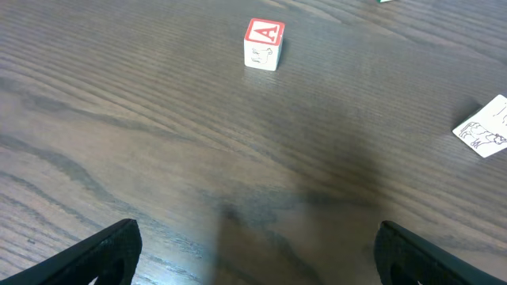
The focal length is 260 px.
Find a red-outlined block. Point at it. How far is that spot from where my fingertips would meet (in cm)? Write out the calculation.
Where the fingertips would meet: pixel (252, 234), depth ≈ 9.5 cm
Red-outlined block: pixel (264, 32), depth ≈ 22.0 cm
Ahead = object depth - fingertip depth = 22.0 - 9.5 = 12.5 cm
Right of the fingertips ≈ 0.9 cm
Down from the fingertips ≈ -12.9 cm
Total distance = √(ahead² + right² + down²) = √(12.5² + 0.9² + (-12.9)²) = 18.0 cm
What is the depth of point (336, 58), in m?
0.249
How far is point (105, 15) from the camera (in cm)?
27.0
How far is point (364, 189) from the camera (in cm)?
19.1
